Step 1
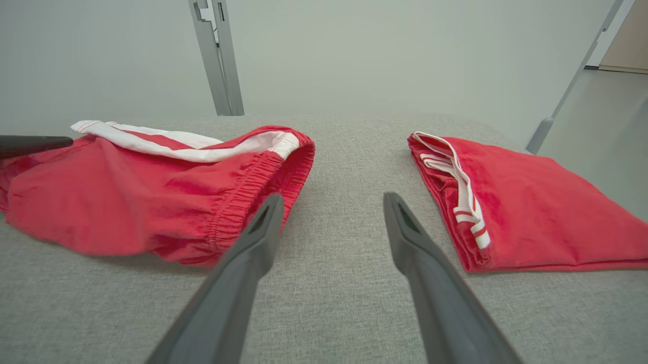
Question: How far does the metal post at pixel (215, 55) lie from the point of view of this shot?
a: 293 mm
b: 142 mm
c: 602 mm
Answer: c

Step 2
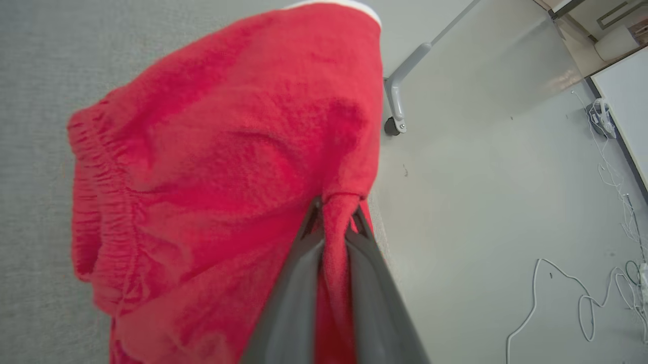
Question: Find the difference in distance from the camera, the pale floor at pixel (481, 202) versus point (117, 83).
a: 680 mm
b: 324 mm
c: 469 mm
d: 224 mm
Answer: c

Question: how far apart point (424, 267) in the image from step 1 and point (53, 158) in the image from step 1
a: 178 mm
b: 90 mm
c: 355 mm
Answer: c

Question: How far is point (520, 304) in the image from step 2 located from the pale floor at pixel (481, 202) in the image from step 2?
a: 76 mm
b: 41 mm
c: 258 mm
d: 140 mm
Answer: c

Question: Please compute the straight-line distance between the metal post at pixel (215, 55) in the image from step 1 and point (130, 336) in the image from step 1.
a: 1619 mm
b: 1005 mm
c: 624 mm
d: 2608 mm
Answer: c

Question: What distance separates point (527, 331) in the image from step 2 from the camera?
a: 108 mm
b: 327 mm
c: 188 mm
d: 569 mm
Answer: d

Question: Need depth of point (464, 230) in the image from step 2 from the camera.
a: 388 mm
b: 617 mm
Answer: b

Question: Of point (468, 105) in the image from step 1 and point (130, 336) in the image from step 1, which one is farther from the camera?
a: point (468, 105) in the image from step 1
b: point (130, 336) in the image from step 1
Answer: a

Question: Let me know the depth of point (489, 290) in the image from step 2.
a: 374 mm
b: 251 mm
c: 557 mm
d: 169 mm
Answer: c

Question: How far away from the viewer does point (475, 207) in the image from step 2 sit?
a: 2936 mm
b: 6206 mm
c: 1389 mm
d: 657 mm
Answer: d

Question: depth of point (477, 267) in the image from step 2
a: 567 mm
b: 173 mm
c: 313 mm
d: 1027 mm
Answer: a

